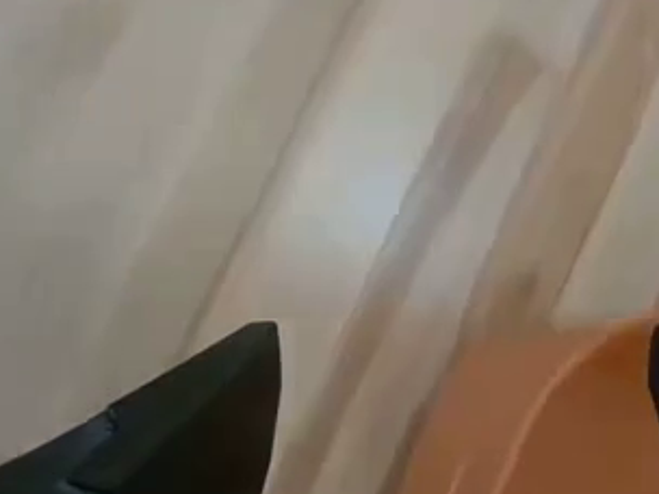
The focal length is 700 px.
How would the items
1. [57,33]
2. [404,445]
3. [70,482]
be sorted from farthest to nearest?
[404,445] → [57,33] → [70,482]

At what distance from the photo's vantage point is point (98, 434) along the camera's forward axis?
7.2 centimetres

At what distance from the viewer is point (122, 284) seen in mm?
281

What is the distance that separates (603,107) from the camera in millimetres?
306

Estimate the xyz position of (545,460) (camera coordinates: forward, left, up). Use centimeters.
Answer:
(30.0, -9.4, -9.3)

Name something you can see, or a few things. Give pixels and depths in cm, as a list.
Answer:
- worktop [139,92]: 27.7 cm

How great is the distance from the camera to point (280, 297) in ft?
0.95

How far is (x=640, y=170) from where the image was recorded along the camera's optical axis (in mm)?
310

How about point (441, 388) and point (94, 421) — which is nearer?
point (94, 421)

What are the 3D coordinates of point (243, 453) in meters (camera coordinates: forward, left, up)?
(0.090, 0.010, -0.026)

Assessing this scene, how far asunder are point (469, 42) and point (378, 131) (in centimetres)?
5.6

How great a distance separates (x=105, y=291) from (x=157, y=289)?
0.062 ft

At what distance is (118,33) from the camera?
10.78 inches

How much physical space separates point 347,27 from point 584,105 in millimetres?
111

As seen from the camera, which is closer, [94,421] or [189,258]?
[94,421]

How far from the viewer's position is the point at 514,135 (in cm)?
30.1

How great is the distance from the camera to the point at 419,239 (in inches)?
11.67
